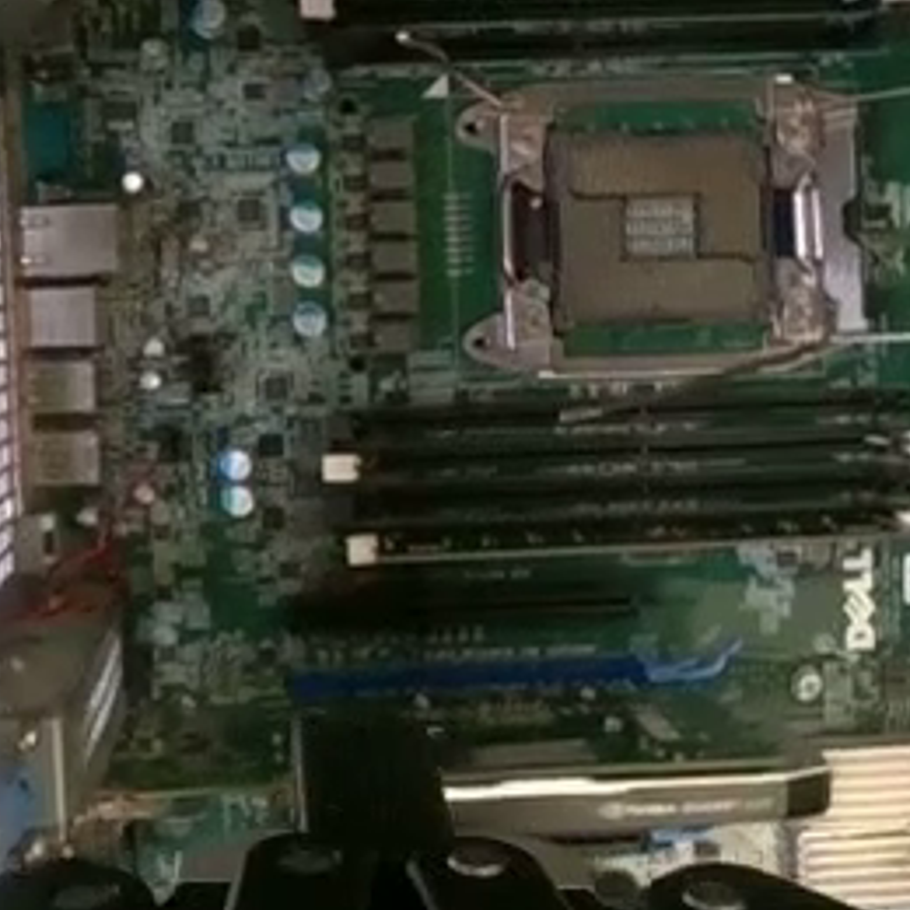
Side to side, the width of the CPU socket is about 85 mm.
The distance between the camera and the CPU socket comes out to 357 mm.
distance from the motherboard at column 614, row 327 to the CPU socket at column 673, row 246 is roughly 26 mm
